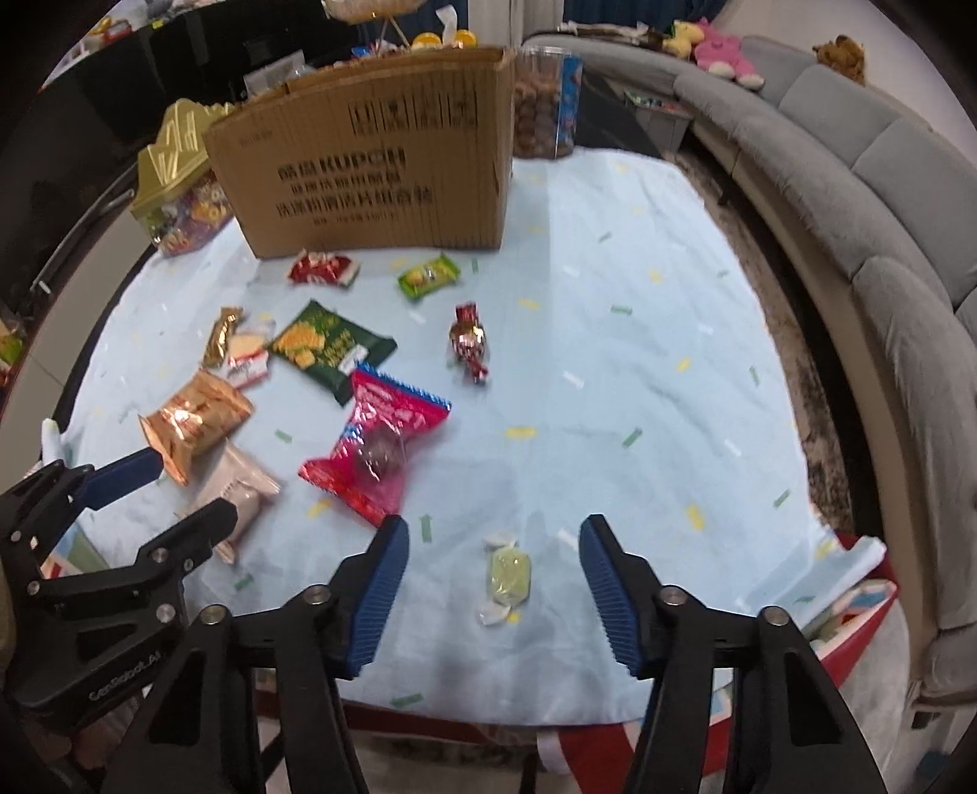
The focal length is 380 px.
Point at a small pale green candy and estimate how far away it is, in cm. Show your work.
Pixel: (510, 566)
Endpoints: (489, 575), (530, 577)
Apparent size = √((530 − 489)² + (577 − 575)²) = 41 px
Actual size ≈ 1.9 cm
Distance from the camera = focal length × actual size / apparent size = 380 × 1.9 / 41 = 17.6 cm
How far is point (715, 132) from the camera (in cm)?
89.6
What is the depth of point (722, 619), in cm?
6.7
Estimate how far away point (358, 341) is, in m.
0.222
